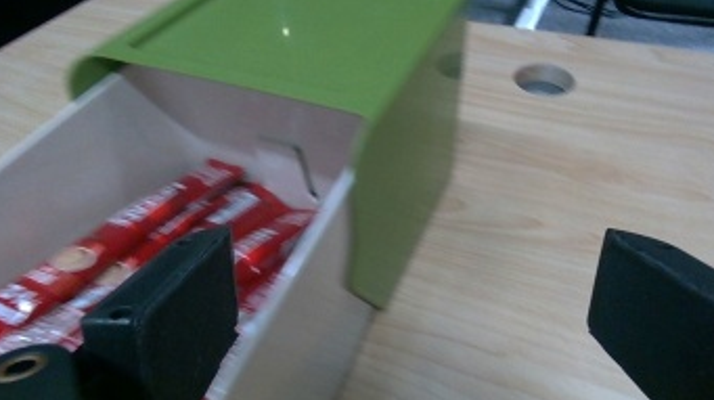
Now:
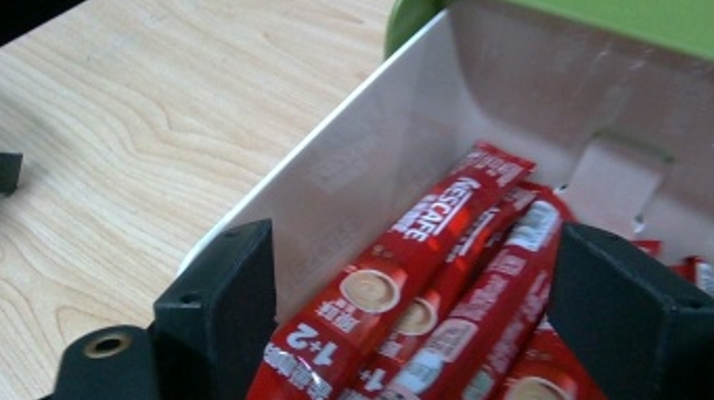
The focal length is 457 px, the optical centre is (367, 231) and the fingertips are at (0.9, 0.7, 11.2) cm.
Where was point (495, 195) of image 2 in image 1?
[201, 192]
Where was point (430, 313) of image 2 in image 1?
[126, 270]
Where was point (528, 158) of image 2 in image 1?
[238, 165]
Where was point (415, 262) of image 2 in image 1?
[115, 239]
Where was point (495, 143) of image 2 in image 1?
[218, 158]
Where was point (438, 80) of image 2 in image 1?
[138, 119]
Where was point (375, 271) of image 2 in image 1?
[80, 247]
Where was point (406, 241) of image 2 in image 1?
[113, 227]
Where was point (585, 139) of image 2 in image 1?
[255, 144]
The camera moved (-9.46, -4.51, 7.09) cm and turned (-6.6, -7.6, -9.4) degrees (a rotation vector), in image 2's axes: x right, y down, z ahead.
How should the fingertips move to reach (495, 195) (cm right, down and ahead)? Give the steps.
Match in image 1: (201, 192)
Lens distortion: small
Without the rotation = (201, 192) rotated by (6.6, 7.6, 9.4) degrees = (277, 119)
Parallax in x = 277 - 495 = -218 px
Pixels from centre = 277 - 367 = -90 px
Depth = (focal length · move right - pixels from centre · move ahead) / parallax = (457 · (-9.46) - (-90) · 7.09) / (-218) = (-4323.22 - (-638.1)) / (-218) = -3685.12 / (-218) = 16.9 cm
Right of the camera = (x - centre x) · depth / focal length = (495 - 367) · 16.9 / 457 = 4.7 cm
Down from the camera = (y - centre y) · depth / focal length = (195 - 231) · 16.9 / 457 = -1.3 cm
Offset = (right, down, depth) - fingertips = (4.7, -1.3, 16.9) - (0.9, 0.7, 11.2) = (3.8, -2.0, 5.7) cm
Between the fingers? no
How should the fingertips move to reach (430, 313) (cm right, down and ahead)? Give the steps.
Match in image 1: (126, 270)
Lens distortion: small
Without the rotation = (126, 270) rotated by (6.6, 7.6, 9.4) degrees = (200, 184)
Parallax in x = 200 - 430 = -230 px
Pixels from centre = 200 - 367 = -167 px
Depth = (focal length · move right - pixels from centre · move ahead) / parallax = (457 · (-9.46) - (-167) · 7.09) / (-230) = (-4323.22 - (-1184.03)) / (-230) = -3139.19 / (-230) = 13.6 cm
Right of the camera = (x - centre x) · depth / focal length = (430 - 367) · 13.6 / 457 = 1.9 cm
Down from the camera = (y - centre y) · depth / focal length = (313 - 231) · 13.6 / 457 = 2.4 cm
Offset = (right, down, depth) - fingertips = (1.9, 2.4, 13.6) - (0.9, 0.7, 11.2) = (1.0, 1.7, 2.4) cm
Between the fingers? no
